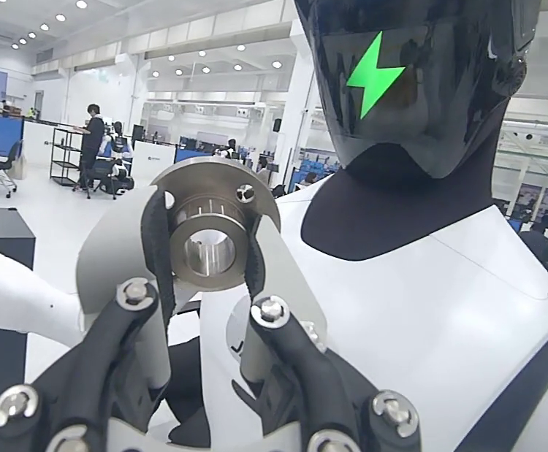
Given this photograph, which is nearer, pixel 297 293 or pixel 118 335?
pixel 118 335

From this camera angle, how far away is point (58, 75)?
22.412ft

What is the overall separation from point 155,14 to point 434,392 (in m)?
8.754

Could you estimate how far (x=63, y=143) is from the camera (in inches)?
232.38

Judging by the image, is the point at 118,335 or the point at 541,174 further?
the point at 541,174

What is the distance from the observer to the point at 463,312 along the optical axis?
0.260m

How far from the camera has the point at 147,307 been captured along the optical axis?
81 mm

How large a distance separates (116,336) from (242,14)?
8074mm

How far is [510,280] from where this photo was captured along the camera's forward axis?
0.277 m

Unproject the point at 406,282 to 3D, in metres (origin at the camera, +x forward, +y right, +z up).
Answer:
(0.275, 0.095, -0.041)

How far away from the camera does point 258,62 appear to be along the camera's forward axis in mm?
7240

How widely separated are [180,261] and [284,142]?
21.329 ft

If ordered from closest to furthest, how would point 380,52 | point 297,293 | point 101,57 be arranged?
point 297,293 → point 380,52 → point 101,57

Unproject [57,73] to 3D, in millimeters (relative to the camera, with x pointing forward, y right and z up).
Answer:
(6837, -4700, 3391)

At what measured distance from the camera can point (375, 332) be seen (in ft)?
0.850

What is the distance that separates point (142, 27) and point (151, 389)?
8989 millimetres

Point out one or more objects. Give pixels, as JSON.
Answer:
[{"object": "round metal flange hub", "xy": [210, 231]}]

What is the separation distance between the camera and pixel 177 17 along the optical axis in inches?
285.62
